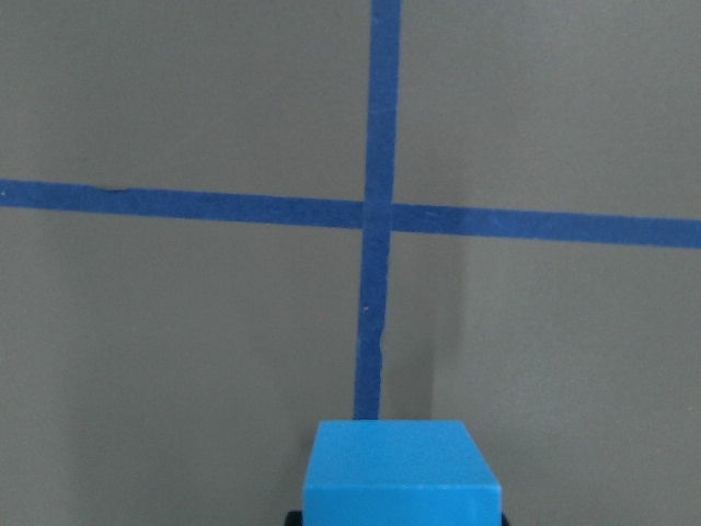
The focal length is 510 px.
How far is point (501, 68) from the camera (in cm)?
16.9
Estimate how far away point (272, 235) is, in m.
0.18
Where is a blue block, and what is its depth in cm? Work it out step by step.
Location: (376, 471)
Edges: (307, 473), (492, 473)
Apparent size = 492 − 307 = 185 px
Physical size ≈ 4.7 cm
Depth = focal length × physical size / apparent size = 510 × 4.7 / 185 = 13.0 cm
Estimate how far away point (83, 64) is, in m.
0.17
